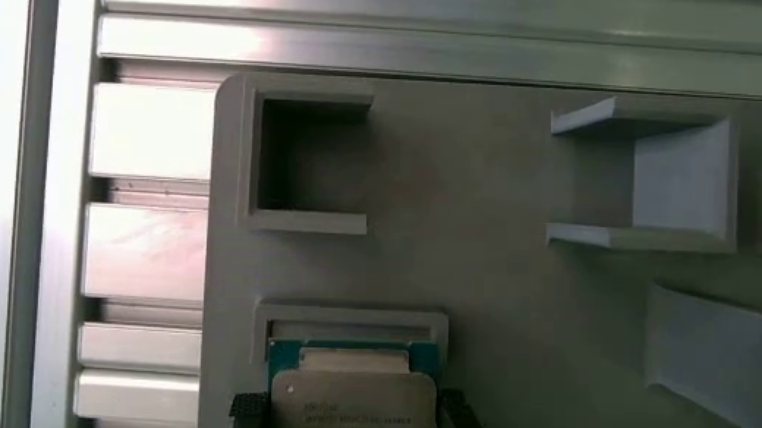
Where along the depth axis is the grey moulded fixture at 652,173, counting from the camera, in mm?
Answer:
The depth is 175 millimeters.
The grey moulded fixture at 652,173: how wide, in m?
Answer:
Just about 0.047 meters.
